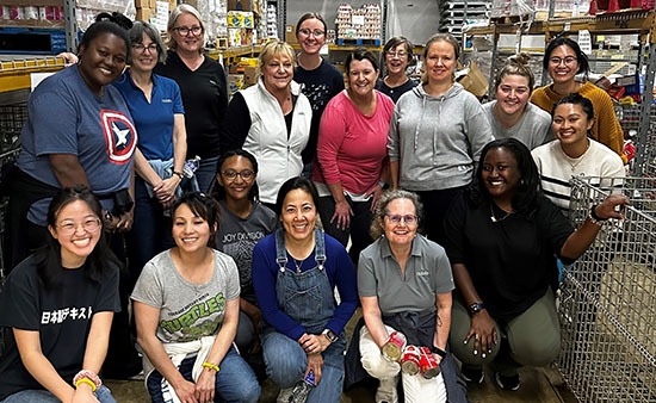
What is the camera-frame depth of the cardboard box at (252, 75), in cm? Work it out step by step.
Edge pixels: (247, 66), (247, 87)
Actual size parallel to the image plane ≈ 19.8 cm
Apparent size = 87 - 66 = 21 px
Focal length ≈ 590 px
Depth = focal length · actual size / apparent size = 590 · 19.8 / 21 = 556.3 cm
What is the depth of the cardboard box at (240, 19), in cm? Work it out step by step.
Edge pixels: (226, 18), (254, 20)
Actual size parallel to the image plane ≈ 24.9 cm
Apparent size = √((254 - 226)² + (20 - 18)²) = 28 px
Depth = focal length · actual size / apparent size = 590 · 24.9 / 28 = 524.7 cm
